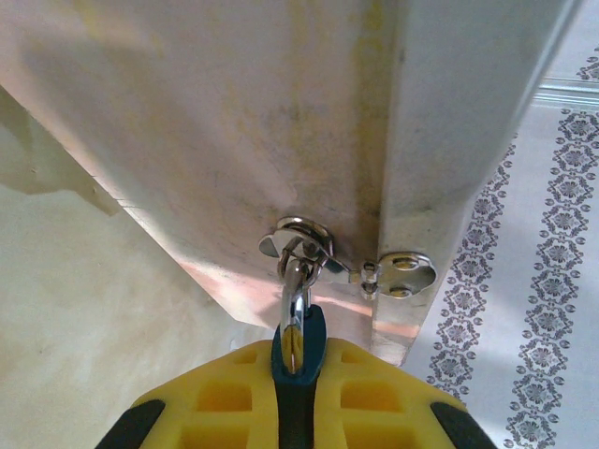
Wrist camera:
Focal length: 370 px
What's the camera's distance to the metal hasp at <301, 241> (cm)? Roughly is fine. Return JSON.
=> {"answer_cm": 7}
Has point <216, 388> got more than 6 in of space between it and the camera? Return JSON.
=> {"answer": false}
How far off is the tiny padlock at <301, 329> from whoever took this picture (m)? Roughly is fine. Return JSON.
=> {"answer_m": 0.07}
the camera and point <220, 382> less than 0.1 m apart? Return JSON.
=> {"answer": true}
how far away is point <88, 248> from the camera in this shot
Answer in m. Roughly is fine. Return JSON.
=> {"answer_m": 0.10}
